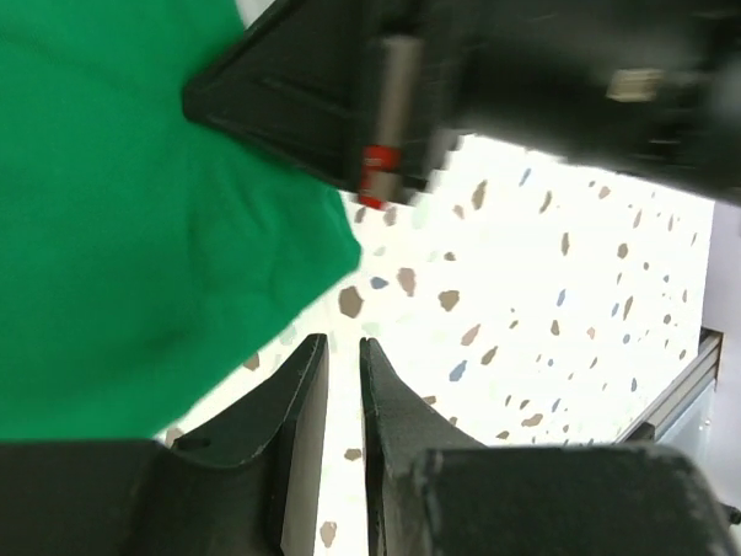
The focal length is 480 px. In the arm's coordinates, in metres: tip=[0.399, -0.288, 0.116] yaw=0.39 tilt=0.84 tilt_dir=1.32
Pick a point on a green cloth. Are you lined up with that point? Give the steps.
Green cloth: pixel (144, 251)
Where the gripper would land if it went straight down: (250, 290)
Gap right in the image ≈ -0.041 m
Gap up in the image ≈ 0.021 m
Image right, in the arm's axes = (cos(yaw), sin(yaw)) = (cos(0.39), sin(0.39)) = (0.925, 0.380)
Image up, in the arm's axes = (-sin(yaw), cos(yaw)) = (-0.380, 0.925)
Move = gap right × image right + gap up × image up = -0.041 × (0.925, 0.380) + 0.021 × (-0.380, 0.925) = (-0.046, 0.004) m
Goal = tip + move = (0.399, -0.288) + (-0.046, 0.004) = (0.353, -0.284) m
Length of the move = √((-0.046)² + 0.004²) = 0.046 m
Lined up (within 0.02 m)? 0.046 ≥ 0.02, so no
